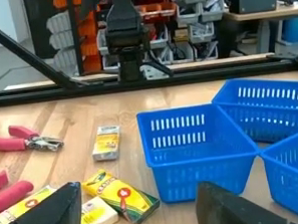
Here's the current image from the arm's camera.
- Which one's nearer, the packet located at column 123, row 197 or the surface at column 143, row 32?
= packet located at column 123, row 197
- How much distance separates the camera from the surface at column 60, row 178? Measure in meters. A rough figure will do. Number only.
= 0.42
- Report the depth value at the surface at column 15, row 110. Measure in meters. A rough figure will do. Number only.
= 0.72
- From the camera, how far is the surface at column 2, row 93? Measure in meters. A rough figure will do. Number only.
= 0.80
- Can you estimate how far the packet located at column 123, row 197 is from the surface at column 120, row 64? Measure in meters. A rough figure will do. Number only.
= 0.45
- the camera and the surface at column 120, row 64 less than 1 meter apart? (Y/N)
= Y
